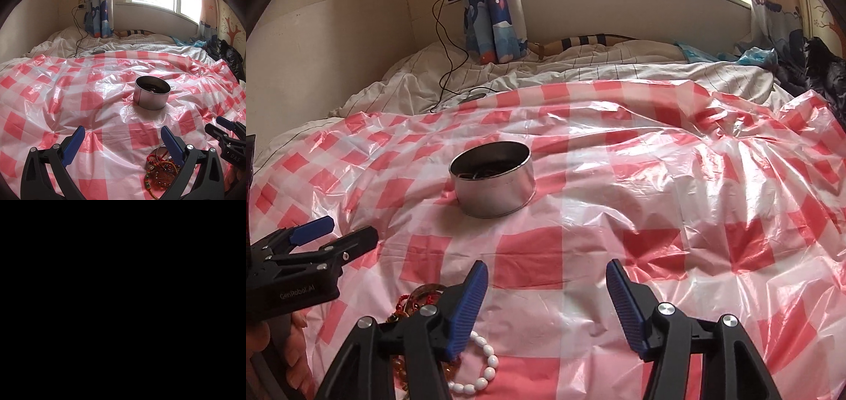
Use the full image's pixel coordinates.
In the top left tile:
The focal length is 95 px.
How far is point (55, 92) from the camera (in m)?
0.244
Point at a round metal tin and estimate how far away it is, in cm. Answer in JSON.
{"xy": [151, 96], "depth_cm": 21.0}
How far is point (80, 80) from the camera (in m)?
0.298
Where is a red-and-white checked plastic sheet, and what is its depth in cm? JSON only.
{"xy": [92, 98], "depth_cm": 23.1}
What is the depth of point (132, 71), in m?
0.335
